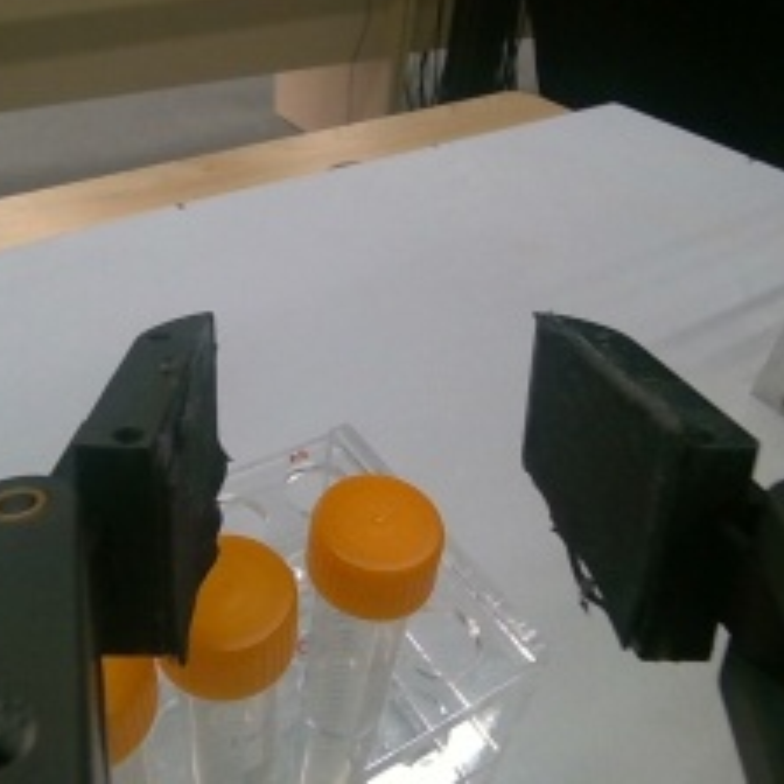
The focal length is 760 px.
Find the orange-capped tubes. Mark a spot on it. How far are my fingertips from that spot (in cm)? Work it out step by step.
Where the fingertips would meet: pixel (364, 377), depth ≈ 11.2 cm
Orange-capped tubes: pixel (372, 544), depth ≈ 11.4 cm
Forward = object depth − fingertip depth = 11.4 − 11.2 = 0.2 cm
Right of the fingertips ≈ 0.1 cm
Down from the fingertips ≈ 2.5 cm
Straight-line distance = √(forward² + right² + down²) = √(0.2² + 0.1² + 2.5²) = 2.5 cm
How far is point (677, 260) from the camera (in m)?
0.430
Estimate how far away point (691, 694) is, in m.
0.225
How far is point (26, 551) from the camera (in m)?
0.065
